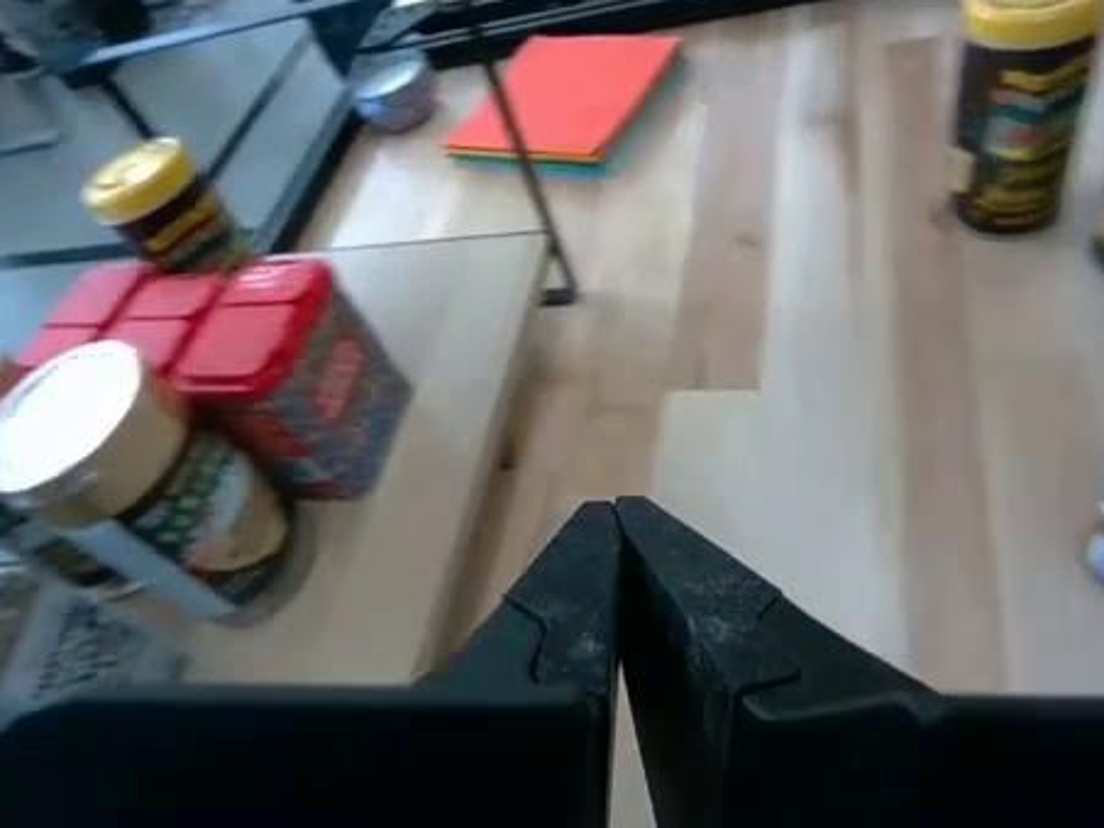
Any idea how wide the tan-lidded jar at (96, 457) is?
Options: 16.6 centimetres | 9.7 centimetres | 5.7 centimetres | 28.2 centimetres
5.7 centimetres

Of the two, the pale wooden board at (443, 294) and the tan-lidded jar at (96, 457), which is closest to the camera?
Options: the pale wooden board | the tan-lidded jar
the tan-lidded jar

